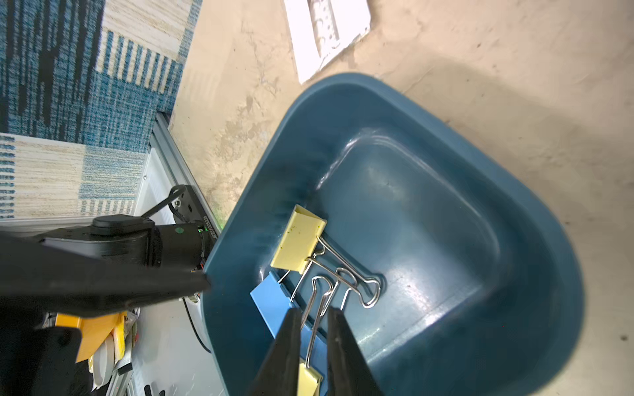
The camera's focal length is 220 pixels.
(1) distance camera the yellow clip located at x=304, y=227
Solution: 18.9 centimeters.
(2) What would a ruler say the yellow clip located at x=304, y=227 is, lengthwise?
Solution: 5.3 centimeters.
